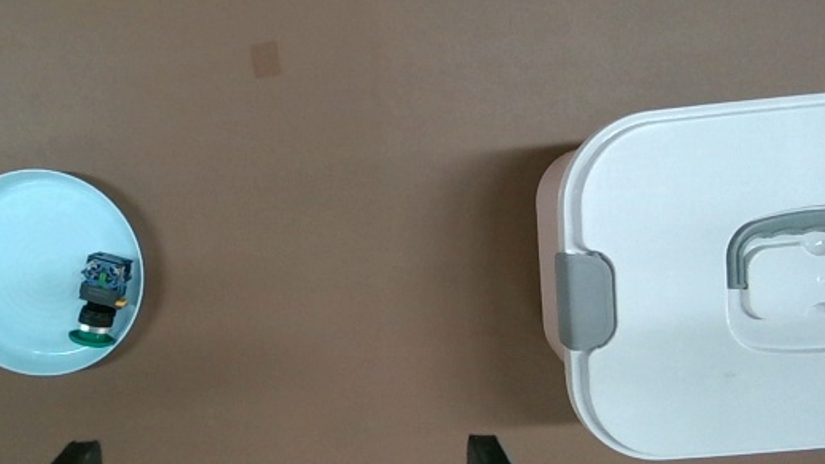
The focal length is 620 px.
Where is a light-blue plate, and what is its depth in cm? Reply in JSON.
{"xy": [21, 234], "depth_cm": 55.4}
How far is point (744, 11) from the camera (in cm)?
52.5
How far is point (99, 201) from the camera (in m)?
0.55
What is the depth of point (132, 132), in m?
0.55
